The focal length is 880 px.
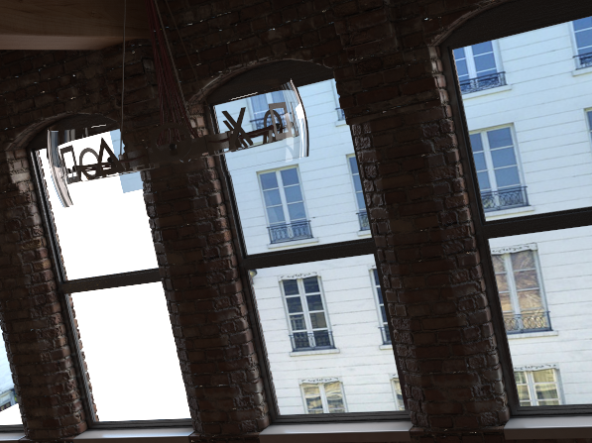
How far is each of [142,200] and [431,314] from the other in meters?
2.03

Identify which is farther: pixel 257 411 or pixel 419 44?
pixel 257 411

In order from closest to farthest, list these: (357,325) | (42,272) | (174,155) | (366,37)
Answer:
(174,155) → (366,37) → (357,325) → (42,272)

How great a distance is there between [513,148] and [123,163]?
2.75 metres

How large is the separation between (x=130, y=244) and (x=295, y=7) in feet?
6.48

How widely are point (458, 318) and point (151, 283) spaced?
206 cm

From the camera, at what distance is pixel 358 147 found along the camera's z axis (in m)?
4.80

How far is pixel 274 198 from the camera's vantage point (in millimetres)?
5212

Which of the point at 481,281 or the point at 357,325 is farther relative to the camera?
the point at 357,325

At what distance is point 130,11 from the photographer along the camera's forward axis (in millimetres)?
4912

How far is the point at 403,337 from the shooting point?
4847mm

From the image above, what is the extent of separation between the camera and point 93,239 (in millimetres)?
5843

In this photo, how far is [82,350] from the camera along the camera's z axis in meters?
6.01

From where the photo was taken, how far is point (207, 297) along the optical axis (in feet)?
17.4

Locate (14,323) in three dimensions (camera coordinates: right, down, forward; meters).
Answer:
(-1.96, 0.71, 6.01)

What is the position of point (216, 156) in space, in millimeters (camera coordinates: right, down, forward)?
(-213, -176, 2345)

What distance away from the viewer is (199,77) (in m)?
5.02

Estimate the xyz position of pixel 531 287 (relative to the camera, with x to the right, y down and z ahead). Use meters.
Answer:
(1.21, 0.34, 4.64)

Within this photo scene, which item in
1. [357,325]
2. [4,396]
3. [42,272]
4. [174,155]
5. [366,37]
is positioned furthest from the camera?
[4,396]

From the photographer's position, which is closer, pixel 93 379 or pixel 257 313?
pixel 257 313

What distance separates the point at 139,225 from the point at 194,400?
3.85 ft

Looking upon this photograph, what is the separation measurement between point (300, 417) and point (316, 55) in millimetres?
2181

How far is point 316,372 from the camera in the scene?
5.26 meters
